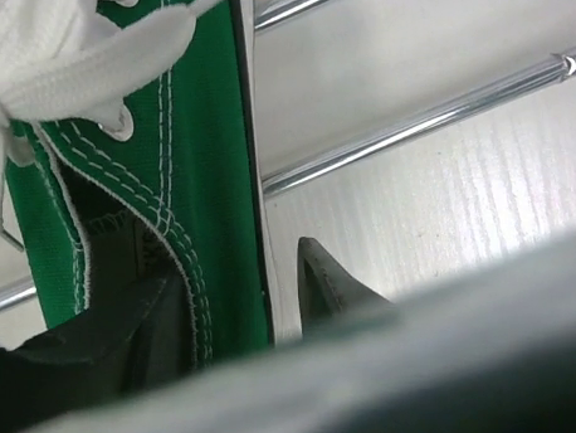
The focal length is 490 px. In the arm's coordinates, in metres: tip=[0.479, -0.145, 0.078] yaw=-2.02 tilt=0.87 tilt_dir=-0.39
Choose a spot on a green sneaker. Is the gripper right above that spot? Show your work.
Green sneaker: at (112, 200)
Spot straight below the gripper: (246, 251)
Gap right in the image ≈ -0.026 m
Gap up in the image ≈ 0.017 m
Image right, in the arm's axes = (cos(yaw), sin(yaw)) = (cos(-2.02), sin(-2.02)) = (-0.434, -0.901)
Image up, in the arm's axes = (-sin(yaw), cos(yaw)) = (0.901, -0.434)
Move = gap right * image right + gap up * image up = -0.026 * (-0.434, -0.901) + 0.017 * (0.901, -0.434) = (0.027, 0.016) m
Target = tip + move = (0.479, -0.145) + (0.027, 0.016) = (0.506, -0.129) m
Length of the move = sqrt(0.027^2 + 0.016^2) = 0.031 m
Lined up (within 0.02 m)? 0.031 >= 0.02, so no
